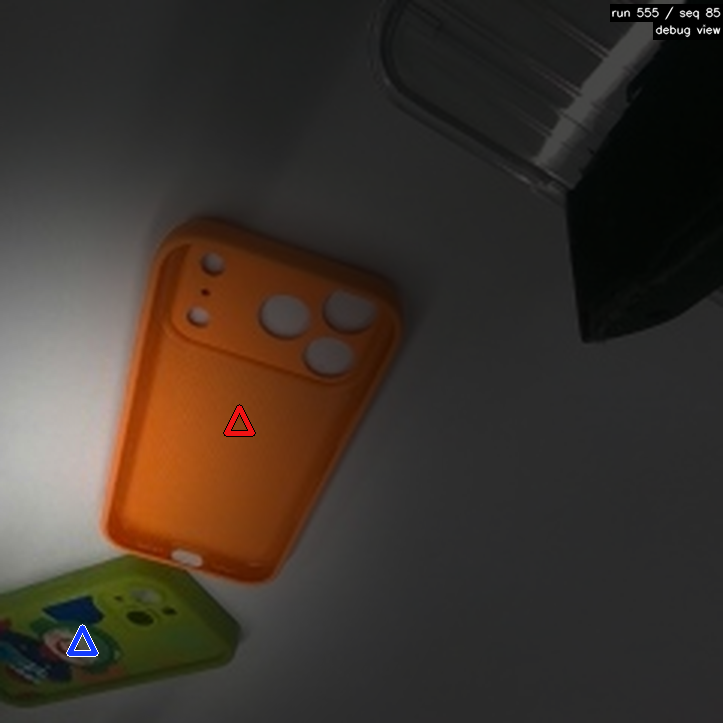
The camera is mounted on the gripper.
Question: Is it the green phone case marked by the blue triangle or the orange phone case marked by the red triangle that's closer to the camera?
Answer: Looks like the orange phone case.

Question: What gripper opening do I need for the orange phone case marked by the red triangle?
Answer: I'd put it at 76 mm.

